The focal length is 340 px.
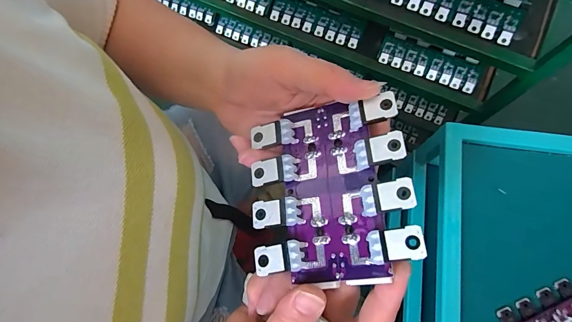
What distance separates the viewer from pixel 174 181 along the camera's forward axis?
0.808 ft

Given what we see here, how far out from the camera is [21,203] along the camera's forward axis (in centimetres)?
17.0

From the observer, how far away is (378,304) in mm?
180

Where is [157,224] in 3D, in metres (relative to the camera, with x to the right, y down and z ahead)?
(-0.087, 0.043, 0.232)

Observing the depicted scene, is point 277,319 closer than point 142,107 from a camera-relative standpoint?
Yes

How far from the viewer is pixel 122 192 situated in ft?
0.700

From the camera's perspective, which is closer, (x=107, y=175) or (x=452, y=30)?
(x=107, y=175)

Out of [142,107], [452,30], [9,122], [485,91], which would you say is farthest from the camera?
[485,91]

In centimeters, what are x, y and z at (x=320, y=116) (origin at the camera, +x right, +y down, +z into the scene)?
(2.1, -2.7, 21.1)

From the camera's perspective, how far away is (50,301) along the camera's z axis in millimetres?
175

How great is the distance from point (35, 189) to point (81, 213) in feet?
0.085

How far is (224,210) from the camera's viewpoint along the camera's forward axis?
1.529ft

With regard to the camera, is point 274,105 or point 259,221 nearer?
point 259,221

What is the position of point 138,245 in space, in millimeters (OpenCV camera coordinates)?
(-95, 54, 220)

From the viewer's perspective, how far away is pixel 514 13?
1.603 feet

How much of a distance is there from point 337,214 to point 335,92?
69mm

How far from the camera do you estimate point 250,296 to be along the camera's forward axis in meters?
0.222

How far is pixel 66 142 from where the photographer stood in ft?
0.615

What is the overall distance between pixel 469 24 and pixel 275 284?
0.478 meters

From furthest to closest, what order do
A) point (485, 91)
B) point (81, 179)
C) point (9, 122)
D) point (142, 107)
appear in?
1. point (485, 91)
2. point (142, 107)
3. point (81, 179)
4. point (9, 122)

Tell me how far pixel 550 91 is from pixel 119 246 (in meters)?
1.517

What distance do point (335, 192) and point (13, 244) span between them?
16.4cm

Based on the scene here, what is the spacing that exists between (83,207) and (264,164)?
0.341 ft
